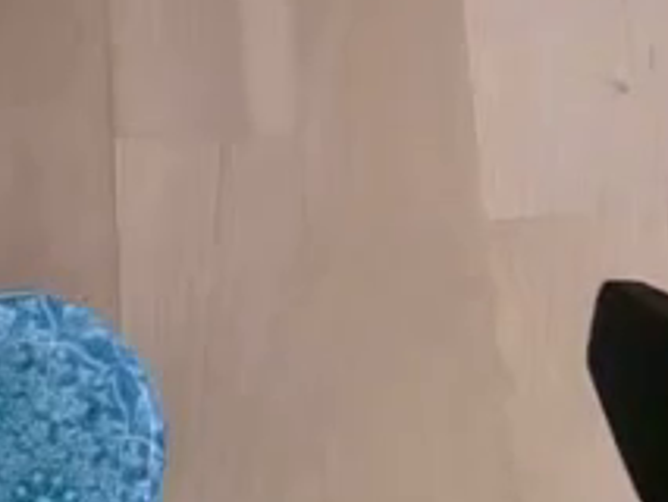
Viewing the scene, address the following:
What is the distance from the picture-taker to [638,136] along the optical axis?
0.954 feet

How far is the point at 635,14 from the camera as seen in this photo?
0.295 metres

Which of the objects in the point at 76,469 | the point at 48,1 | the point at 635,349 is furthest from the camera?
the point at 48,1

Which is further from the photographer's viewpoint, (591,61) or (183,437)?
(591,61)

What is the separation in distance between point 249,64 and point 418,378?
0.088m

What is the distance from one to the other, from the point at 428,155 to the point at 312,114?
0.106ft

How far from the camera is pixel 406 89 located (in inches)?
10.52

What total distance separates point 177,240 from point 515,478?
103 mm

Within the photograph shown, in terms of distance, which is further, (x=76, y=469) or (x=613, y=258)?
(x=613, y=258)

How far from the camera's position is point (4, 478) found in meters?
0.190

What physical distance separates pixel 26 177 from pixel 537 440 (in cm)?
14.2

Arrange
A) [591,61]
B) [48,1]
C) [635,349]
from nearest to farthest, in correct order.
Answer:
[635,349] → [48,1] → [591,61]

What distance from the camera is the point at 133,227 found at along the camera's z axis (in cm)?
24.0

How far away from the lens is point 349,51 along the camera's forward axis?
26.3cm

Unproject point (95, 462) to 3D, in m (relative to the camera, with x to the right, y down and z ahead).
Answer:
(-0.046, 0.041, 0.195)

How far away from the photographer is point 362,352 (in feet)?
0.844

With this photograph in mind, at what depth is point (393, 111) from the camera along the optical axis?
266 mm

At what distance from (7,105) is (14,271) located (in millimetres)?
40

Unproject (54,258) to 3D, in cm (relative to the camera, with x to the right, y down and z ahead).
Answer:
(-6.6, 0.2, 23.3)

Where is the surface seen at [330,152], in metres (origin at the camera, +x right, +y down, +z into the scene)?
(-0.002, -0.025, 0.259)

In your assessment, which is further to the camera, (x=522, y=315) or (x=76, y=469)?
(x=522, y=315)

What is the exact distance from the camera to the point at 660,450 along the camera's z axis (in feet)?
0.340
